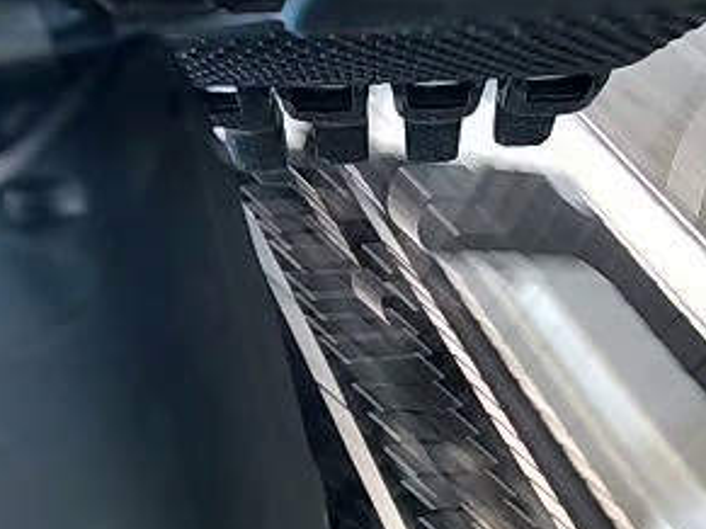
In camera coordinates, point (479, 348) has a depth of 50.1 centimetres.
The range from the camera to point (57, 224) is 4.5 centimetres.
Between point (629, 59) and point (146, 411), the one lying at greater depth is point (629, 59).
